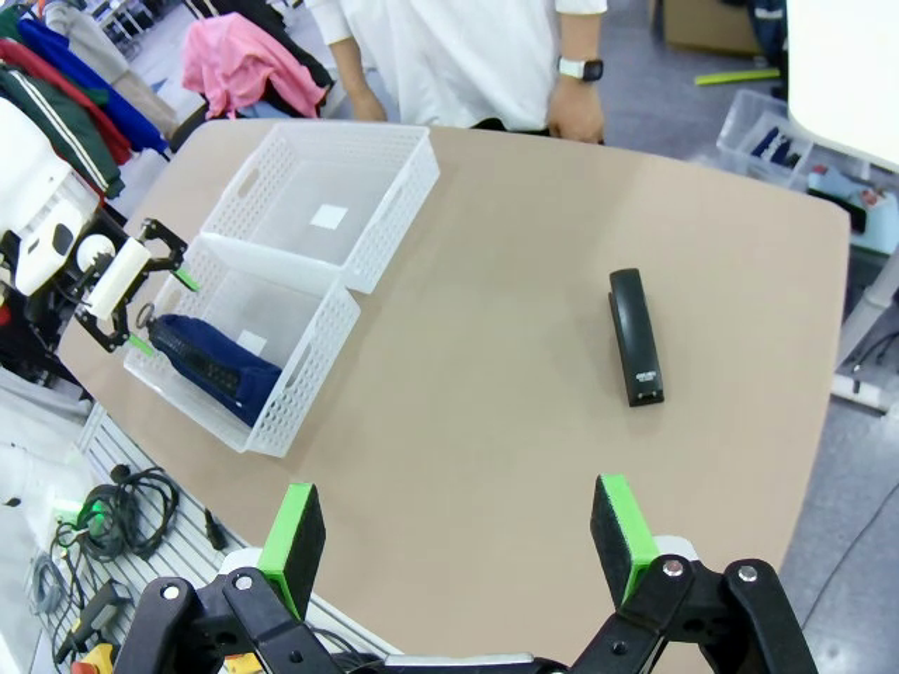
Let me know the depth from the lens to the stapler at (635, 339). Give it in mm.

Around 419 mm.

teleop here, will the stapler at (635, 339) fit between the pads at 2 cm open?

No.

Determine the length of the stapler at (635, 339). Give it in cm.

I'd guess 11.9 cm.

